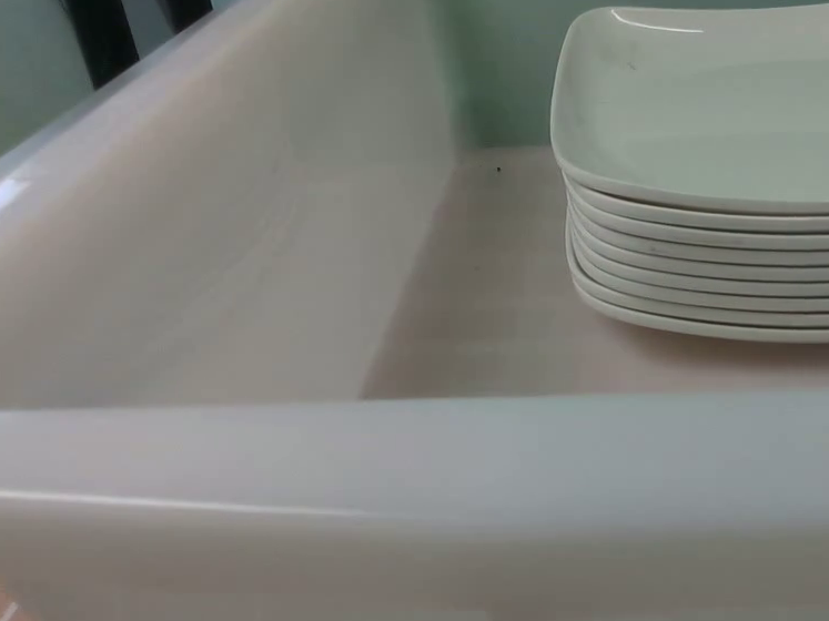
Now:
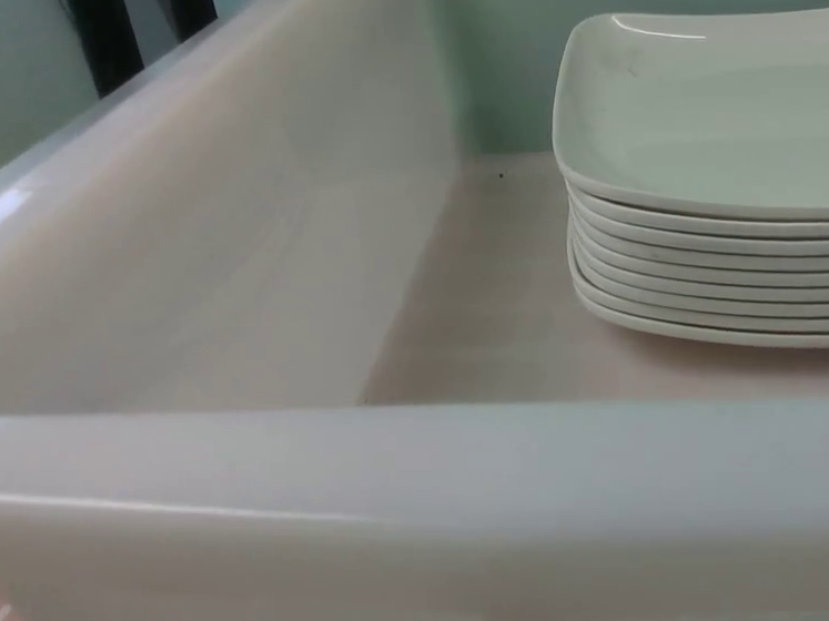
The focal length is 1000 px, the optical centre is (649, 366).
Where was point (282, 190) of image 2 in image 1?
[283, 183]
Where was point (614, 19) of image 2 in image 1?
[612, 12]
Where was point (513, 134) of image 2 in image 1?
[510, 128]
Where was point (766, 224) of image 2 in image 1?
[765, 219]
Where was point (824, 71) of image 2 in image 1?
[822, 66]
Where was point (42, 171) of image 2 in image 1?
[46, 164]
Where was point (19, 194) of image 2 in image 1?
[15, 184]
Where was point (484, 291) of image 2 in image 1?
[483, 284]
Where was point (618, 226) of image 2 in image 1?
[617, 220]
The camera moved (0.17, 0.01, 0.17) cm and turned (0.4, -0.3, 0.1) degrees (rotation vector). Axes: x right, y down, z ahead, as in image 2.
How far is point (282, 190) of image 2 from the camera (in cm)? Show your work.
Match in image 1: (283, 183)
Lens distortion: small
Corrected for the turn = (283, 183) rotated by (-0.4, 0.3, -0.1) degrees = (289, 191)
Disparity in x = 289 - 282 = 7 px, too small to triangulate
Depth ≈ 34.6 cm
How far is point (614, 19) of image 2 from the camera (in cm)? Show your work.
Match in image 1: (612, 12)
Lens distortion: small
Corrected for the turn = (612, 12) rotated by (-0.4, 0.3, -0.1) degrees = (617, 20)
Disparity in x = 617 - 614 = 3 px, too small to triangulate
Depth ≈ 53.9 cm
